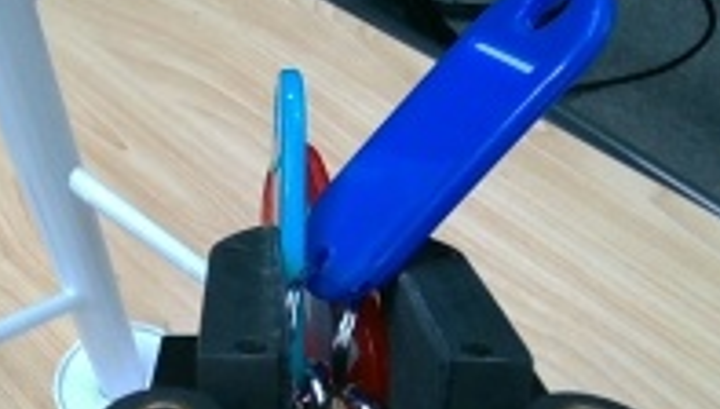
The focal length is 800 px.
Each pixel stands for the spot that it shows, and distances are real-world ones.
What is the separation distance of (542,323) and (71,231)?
21.7 cm

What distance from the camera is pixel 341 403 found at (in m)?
0.09

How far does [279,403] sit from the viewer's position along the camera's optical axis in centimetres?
7.8

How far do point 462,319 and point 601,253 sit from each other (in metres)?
0.33

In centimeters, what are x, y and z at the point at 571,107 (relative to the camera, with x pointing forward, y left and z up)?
(145.5, -36.3, 16.5)

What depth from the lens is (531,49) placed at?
0.304 ft

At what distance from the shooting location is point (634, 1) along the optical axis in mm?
1663

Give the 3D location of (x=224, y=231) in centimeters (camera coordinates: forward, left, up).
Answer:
(39.7, 6.9, -1.4)

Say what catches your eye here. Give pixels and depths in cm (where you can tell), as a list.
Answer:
- blue tag (462, 122): 9.4 cm
- thin light-blue tag (290, 177)
- white stand (1, 89): 19.8 cm

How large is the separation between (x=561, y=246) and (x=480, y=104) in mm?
317

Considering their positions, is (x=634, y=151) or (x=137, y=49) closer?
(x=137, y=49)

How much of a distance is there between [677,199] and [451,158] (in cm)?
36.1

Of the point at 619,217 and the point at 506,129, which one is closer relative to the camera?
the point at 506,129

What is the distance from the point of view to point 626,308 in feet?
1.23

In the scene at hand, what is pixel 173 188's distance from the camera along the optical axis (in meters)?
0.42

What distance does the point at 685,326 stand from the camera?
369 mm

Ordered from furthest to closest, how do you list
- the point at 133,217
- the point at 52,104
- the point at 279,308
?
the point at 133,217, the point at 52,104, the point at 279,308

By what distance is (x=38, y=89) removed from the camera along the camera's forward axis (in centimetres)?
20.3
